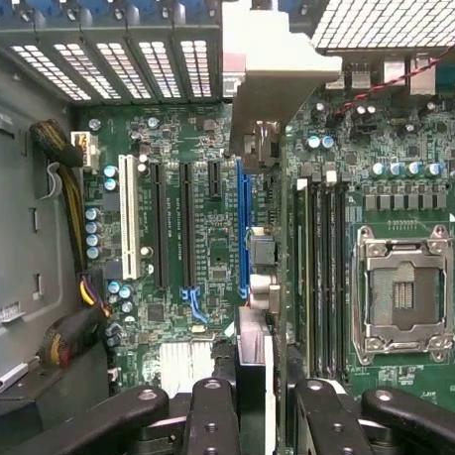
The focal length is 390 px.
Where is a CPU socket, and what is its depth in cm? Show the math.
Position in the image: (402, 278)
Edge pixels: (401, 239), (404, 352)
Size in the image = √((404 − 401)² + (352 − 239)²) = 113 px
Physical size ≈ 8.3 cm
Distance = focal length × physical size ÷ size in the image = 390 × 8.3 ÷ 113 = 28.6 cm
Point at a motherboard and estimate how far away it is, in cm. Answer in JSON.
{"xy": [402, 304], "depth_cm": 28.6}
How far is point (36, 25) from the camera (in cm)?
16.9
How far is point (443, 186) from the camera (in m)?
0.284
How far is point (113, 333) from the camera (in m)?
0.276
